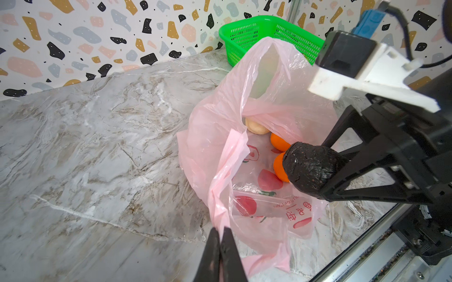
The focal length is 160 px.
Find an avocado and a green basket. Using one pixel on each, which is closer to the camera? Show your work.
Avocado: pixel (311, 168), depth ≈ 18.0 cm
Green basket: pixel (246, 34), depth ≈ 59.9 cm
Depths: 18.0 < 59.9
Closer to the camera: avocado
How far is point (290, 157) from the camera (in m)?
0.199
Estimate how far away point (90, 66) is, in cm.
51.9
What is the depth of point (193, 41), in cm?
62.2
